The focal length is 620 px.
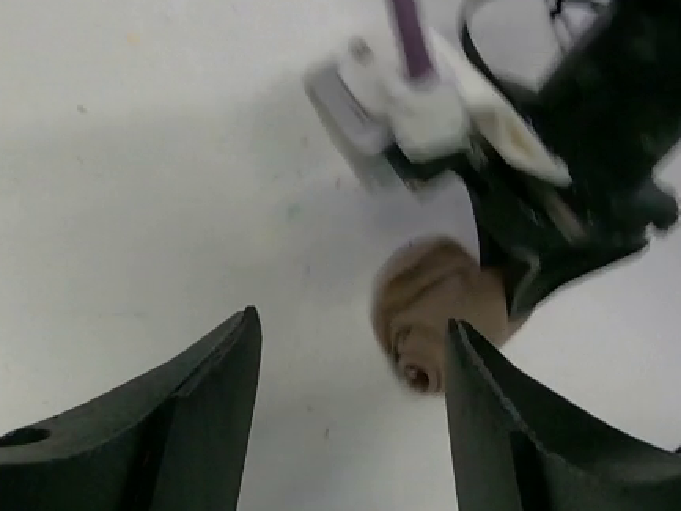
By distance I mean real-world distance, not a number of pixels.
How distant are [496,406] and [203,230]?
21.1 cm

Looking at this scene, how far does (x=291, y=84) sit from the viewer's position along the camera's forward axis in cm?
32.0

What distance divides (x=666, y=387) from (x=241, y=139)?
12.24 inches

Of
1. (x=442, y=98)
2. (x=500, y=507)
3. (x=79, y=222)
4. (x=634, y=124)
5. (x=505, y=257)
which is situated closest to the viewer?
(x=500, y=507)

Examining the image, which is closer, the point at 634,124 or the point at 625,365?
the point at 634,124

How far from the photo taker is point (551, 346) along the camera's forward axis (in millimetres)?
354

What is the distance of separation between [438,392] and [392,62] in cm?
18.9

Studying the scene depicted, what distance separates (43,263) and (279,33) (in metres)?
0.164

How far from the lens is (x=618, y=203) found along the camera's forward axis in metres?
0.216

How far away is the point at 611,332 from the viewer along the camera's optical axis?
37.9cm

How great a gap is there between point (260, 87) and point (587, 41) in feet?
0.532

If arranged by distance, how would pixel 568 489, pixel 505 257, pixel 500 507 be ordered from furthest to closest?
pixel 505 257 → pixel 500 507 → pixel 568 489

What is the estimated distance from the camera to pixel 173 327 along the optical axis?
0.265 m

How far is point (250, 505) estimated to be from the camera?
10.28 inches

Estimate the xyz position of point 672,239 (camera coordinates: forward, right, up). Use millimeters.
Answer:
(428, 239, 11)

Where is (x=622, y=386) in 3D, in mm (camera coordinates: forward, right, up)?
(373, 176, -82)

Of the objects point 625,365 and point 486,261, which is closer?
point 486,261

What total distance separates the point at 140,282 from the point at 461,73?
161 mm

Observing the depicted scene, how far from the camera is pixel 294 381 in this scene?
11.14 inches

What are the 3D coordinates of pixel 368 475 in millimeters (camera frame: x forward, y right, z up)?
(287, 13, -103)

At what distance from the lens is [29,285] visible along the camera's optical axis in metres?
0.245

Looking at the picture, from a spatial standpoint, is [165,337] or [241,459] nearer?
[241,459]

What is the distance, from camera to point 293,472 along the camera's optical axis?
0.894 ft
